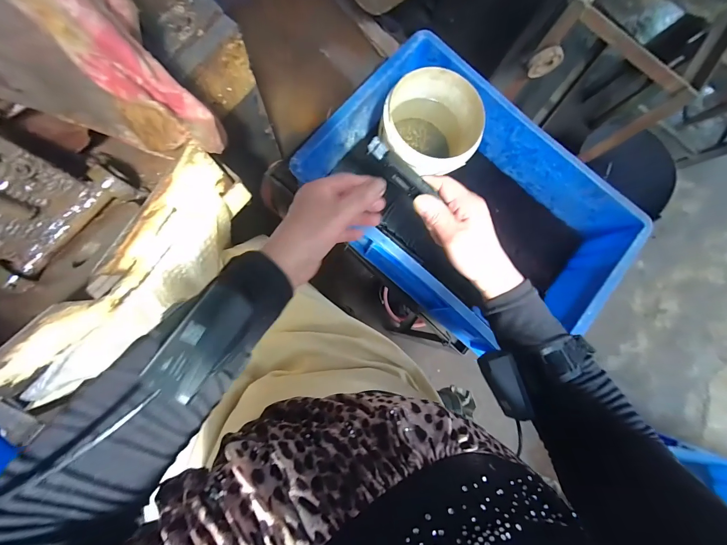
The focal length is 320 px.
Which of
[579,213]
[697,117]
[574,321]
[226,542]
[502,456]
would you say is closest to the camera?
[226,542]

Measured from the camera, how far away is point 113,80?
1.249 feet

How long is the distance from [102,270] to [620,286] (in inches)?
69.14

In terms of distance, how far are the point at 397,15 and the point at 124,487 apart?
1580 millimetres

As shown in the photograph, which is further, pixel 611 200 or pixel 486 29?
pixel 486 29

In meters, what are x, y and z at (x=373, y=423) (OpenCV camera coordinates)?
(0.006, 0.097, 0.205)

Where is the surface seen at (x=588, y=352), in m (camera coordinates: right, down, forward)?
(0.227, 0.081, 0.322)

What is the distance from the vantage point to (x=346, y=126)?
1.761ft

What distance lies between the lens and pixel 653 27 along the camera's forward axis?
1489 millimetres

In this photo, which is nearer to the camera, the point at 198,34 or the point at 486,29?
the point at 198,34

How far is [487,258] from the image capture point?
328 mm

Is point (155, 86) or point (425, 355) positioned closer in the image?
point (155, 86)

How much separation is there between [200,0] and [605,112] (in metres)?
1.639

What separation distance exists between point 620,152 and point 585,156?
491mm

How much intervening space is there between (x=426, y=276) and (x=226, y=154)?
60.9 centimetres

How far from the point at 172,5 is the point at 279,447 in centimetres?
73.1

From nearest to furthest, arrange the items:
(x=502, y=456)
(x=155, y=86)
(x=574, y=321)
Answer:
(x=502, y=456), (x=155, y=86), (x=574, y=321)

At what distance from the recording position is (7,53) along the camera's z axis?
348 millimetres

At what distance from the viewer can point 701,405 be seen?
1500 mm

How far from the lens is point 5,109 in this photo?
40.7cm

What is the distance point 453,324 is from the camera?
24.30 inches

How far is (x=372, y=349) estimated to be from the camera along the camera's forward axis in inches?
17.07

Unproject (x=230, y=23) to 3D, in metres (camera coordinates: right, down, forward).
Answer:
(-0.246, -0.460, 0.589)
